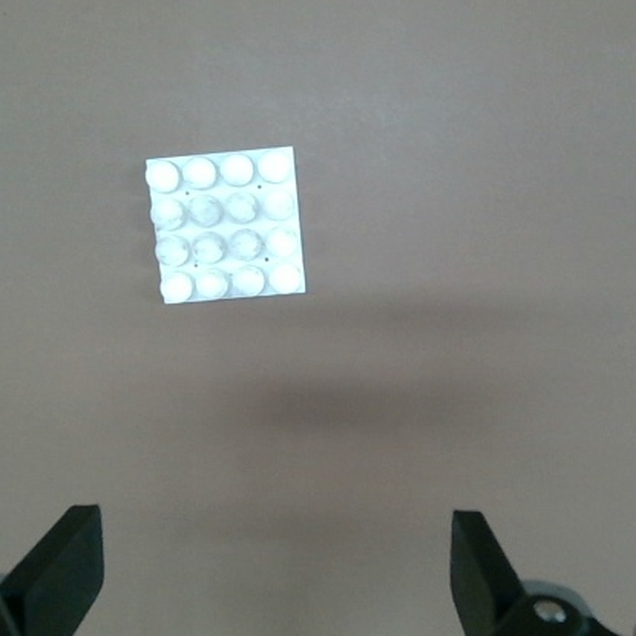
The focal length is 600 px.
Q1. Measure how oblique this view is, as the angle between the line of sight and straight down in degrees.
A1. 11°.

